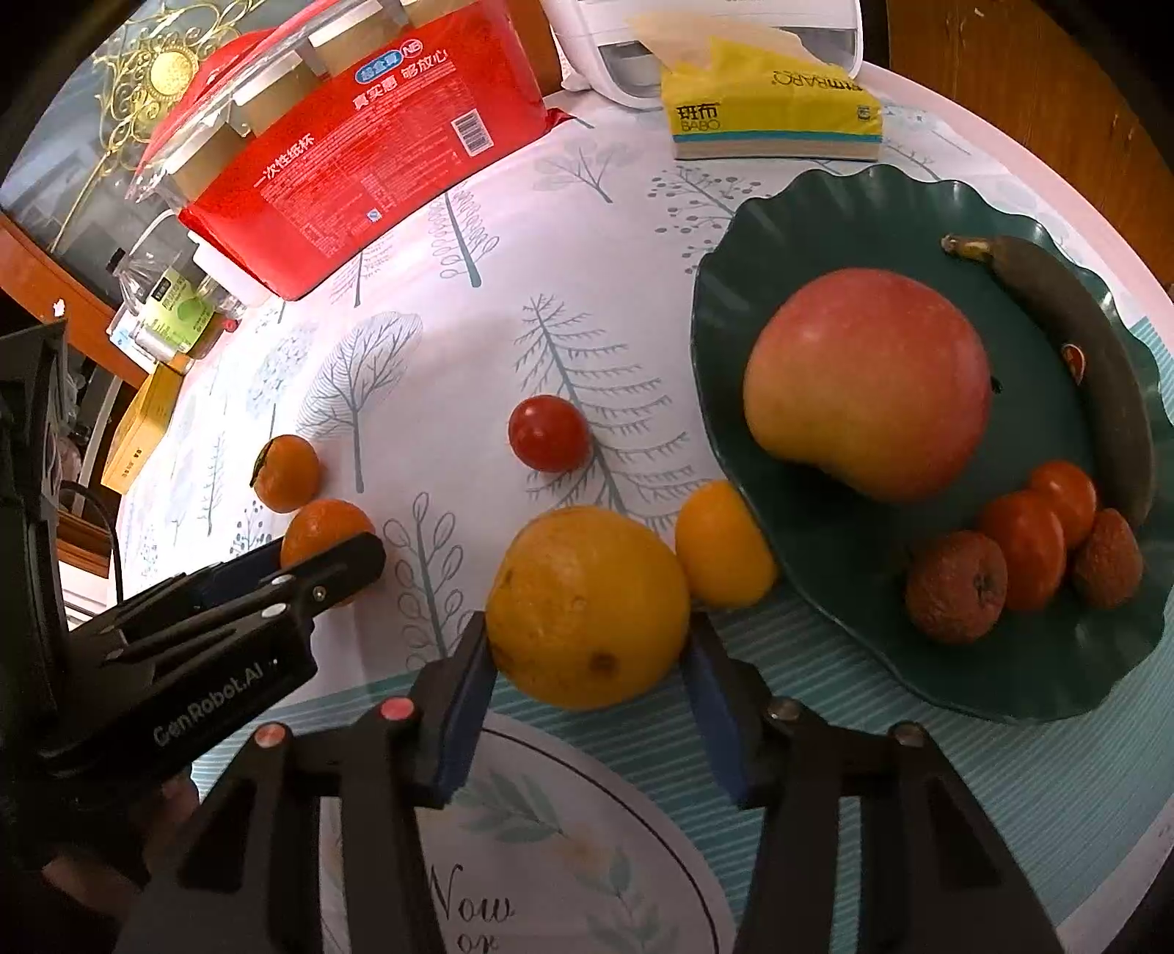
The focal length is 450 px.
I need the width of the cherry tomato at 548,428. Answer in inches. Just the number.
1.1
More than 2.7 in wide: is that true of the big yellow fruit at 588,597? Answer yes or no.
no
